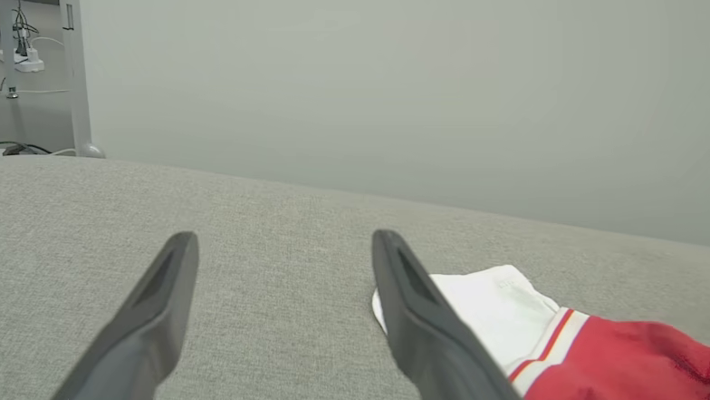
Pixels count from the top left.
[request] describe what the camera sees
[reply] Two dark grey gripper fingers reach over a grey fabric-like surface with a red and white striped cloth item on the right, a plain pale panel behind, and some cables at the top left.
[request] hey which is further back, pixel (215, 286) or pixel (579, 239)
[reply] pixel (579, 239)
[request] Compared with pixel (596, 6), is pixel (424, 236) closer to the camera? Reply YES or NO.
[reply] YES.
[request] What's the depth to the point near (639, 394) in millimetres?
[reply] 278
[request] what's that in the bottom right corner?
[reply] It's a piece of red and white fabric with stripes, maybe a sock or a garment.
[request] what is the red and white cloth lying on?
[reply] It's lying on the grey, fabric-textured surface.
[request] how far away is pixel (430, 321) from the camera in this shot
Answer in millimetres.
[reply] 81
